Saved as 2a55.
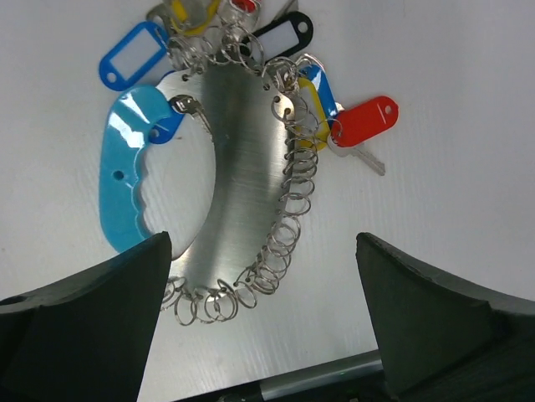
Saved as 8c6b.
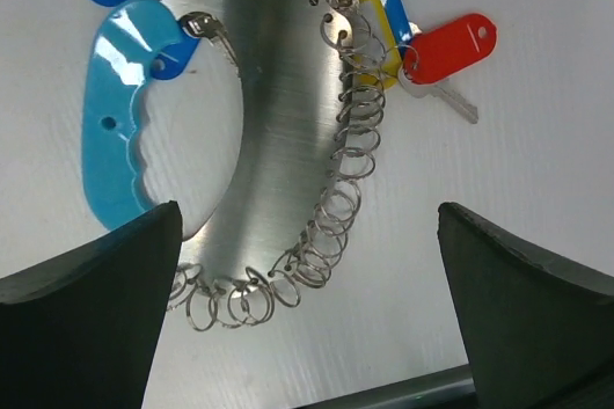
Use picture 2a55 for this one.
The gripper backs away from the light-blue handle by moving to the right.
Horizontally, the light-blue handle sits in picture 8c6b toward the left.
